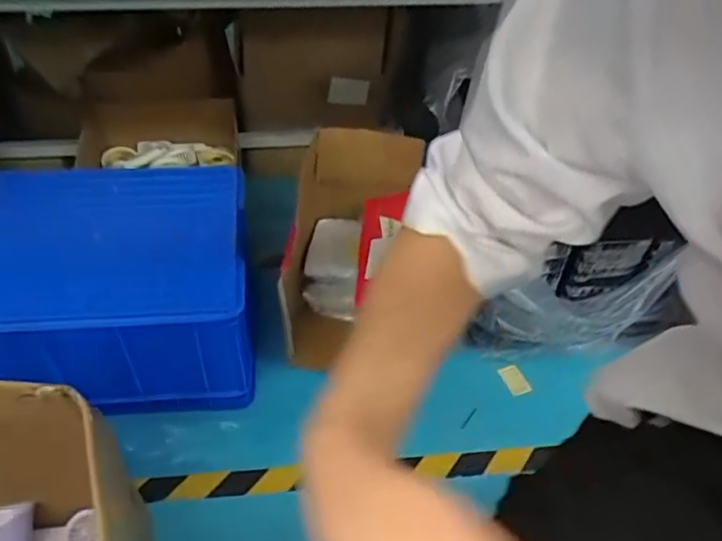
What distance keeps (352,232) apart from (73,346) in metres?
0.578

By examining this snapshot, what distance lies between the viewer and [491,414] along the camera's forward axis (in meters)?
1.158

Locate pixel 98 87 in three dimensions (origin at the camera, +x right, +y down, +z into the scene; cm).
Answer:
(-55.6, -38.7, 111.2)

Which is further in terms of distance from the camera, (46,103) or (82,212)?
(46,103)

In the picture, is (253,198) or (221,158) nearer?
(221,158)

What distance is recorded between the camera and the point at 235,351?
924 millimetres

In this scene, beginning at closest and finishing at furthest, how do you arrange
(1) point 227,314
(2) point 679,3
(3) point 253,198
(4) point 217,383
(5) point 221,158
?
(2) point 679,3
(1) point 227,314
(4) point 217,383
(5) point 221,158
(3) point 253,198

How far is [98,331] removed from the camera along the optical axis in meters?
0.808

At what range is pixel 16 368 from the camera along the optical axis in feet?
2.822

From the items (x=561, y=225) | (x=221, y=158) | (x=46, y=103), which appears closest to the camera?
(x=561, y=225)

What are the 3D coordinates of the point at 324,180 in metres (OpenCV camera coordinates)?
(-0.078, -0.187, 1.120)

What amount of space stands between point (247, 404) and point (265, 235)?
663mm

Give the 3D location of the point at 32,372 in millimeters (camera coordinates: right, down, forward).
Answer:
(-554, 172, 877)

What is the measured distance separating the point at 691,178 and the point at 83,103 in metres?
1.211

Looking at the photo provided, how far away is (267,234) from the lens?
1.590 m

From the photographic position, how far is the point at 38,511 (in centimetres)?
79.5

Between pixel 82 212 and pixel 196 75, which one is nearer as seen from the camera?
pixel 82 212

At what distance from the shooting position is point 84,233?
3.071 feet

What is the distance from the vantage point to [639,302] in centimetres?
105.1

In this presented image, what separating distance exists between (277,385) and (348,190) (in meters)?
0.439

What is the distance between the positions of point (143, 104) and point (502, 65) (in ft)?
3.681

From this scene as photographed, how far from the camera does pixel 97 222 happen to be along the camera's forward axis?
0.944 metres

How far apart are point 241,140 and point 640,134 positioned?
1244 millimetres
